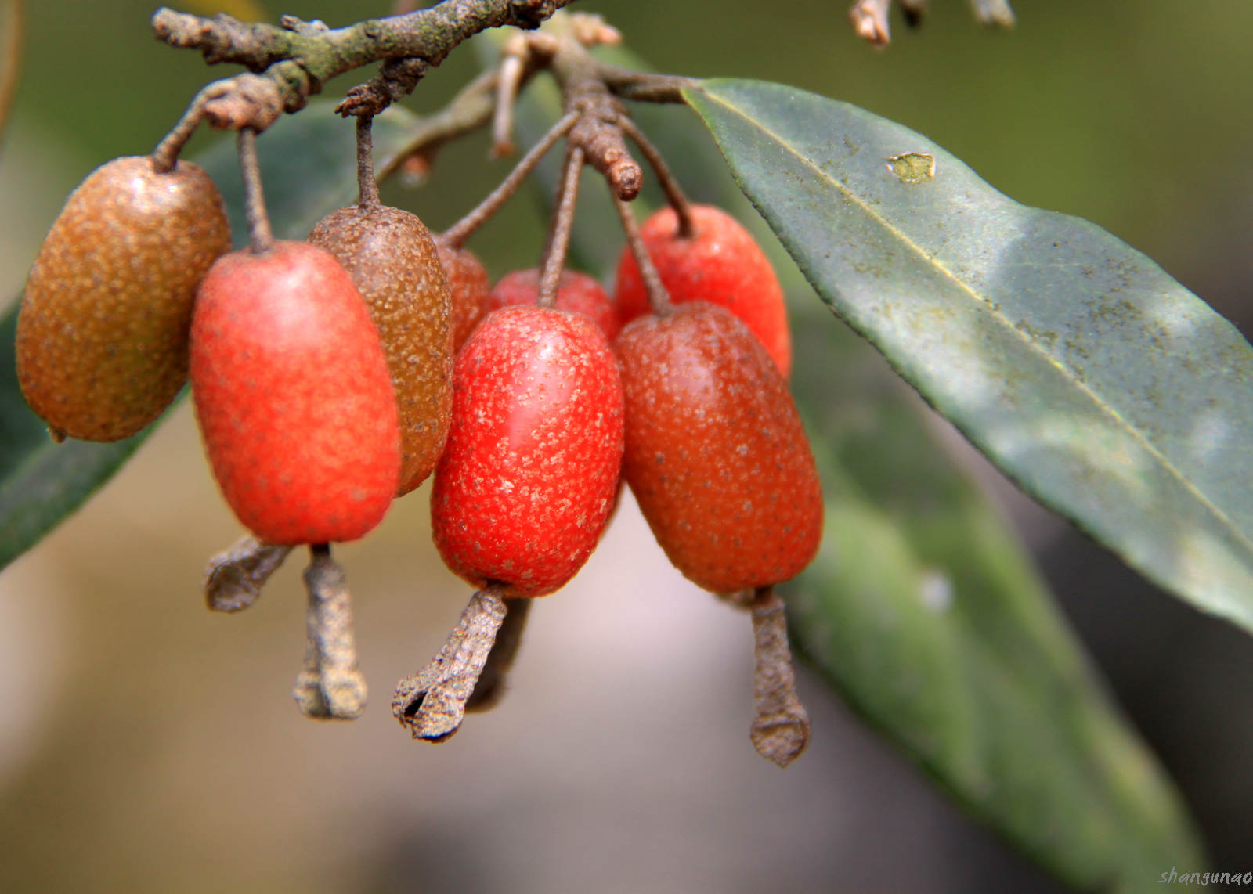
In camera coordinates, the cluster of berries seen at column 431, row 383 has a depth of 8.1 centimeters.
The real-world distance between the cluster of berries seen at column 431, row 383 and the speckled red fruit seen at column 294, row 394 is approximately 1.0 centimeters.
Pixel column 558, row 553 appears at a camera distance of 8.6 centimeters.
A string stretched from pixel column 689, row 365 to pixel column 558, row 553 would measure 1.5 centimeters.
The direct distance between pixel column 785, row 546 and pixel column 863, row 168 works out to 2.4 centimeters.
